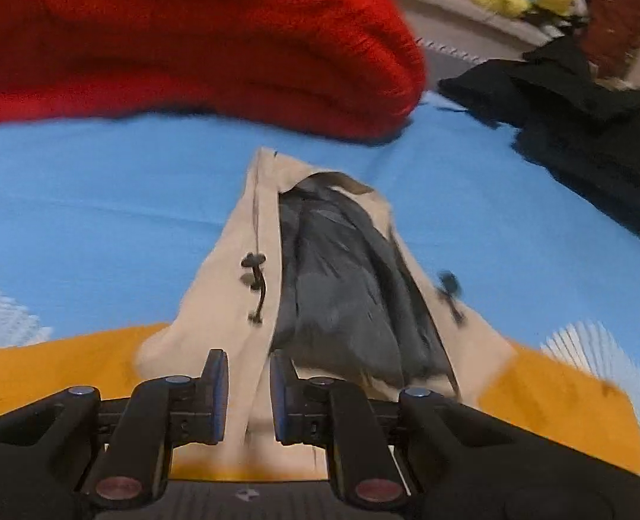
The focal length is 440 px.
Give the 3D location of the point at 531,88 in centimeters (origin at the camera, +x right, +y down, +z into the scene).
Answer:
(43.3, -33.3, 76.0)

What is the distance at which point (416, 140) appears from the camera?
0.60m

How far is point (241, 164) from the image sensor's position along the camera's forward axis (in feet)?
1.51

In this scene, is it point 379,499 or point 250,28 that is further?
point 250,28

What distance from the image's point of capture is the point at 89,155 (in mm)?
408

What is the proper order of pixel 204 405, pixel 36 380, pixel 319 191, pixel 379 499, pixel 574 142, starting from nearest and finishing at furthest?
pixel 379 499
pixel 204 405
pixel 36 380
pixel 319 191
pixel 574 142

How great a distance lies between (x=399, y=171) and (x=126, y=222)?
32.9cm

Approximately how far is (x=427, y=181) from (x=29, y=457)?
1.734 ft

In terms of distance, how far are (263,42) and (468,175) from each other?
32.7 centimetres

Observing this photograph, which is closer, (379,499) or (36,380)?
(379,499)

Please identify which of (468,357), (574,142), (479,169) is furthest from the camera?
(574,142)

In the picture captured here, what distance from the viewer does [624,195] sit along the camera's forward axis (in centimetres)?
63.1

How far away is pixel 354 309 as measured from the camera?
287mm

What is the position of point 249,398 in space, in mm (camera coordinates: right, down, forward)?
(-40, 81, 246)

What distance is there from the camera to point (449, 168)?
574 mm

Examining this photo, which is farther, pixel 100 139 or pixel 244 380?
pixel 100 139

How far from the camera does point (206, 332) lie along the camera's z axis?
0.800ft

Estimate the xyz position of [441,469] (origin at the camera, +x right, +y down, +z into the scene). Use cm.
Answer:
(2.3, 3.7, 7.0)

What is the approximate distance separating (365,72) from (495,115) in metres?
0.41

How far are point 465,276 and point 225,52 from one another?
1.121 feet

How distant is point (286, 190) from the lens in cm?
36.8

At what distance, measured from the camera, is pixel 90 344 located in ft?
0.88

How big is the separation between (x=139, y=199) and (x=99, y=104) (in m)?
0.15
